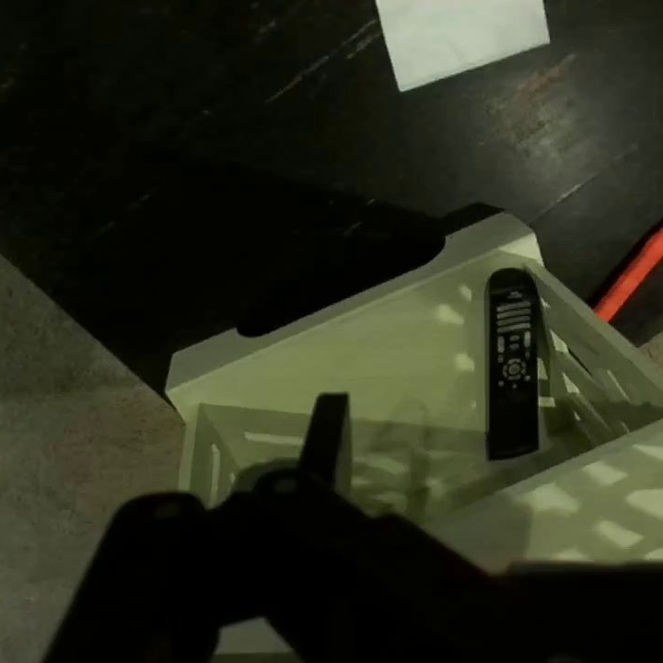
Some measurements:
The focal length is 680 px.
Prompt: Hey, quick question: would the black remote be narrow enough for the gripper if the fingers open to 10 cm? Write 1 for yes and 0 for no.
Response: 1

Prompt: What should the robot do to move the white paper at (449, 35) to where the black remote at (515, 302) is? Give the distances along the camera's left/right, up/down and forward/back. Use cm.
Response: 6.7 cm to the right, 27.2 cm down, 0.5 cm forward

